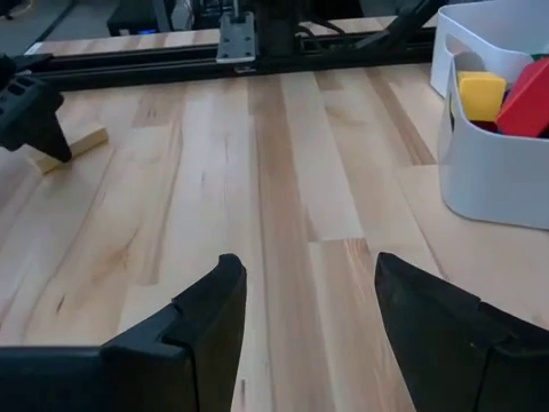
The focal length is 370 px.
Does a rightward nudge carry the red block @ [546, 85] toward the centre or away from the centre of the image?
away from the centre

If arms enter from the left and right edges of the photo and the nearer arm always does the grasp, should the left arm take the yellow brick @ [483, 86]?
no

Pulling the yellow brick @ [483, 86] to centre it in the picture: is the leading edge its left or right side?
left

